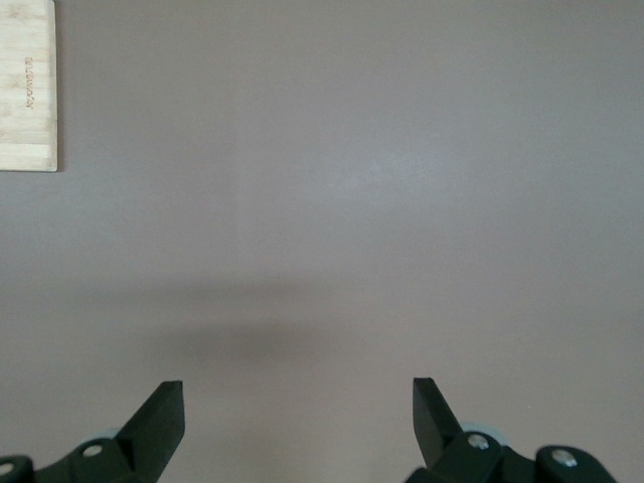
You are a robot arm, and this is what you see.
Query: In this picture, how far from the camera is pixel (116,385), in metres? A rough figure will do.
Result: Somewhere near 0.58 m.
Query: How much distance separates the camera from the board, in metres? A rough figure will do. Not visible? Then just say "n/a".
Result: That's 0.54 m.
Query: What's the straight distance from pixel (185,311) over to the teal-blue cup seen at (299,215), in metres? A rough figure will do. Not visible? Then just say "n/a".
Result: n/a
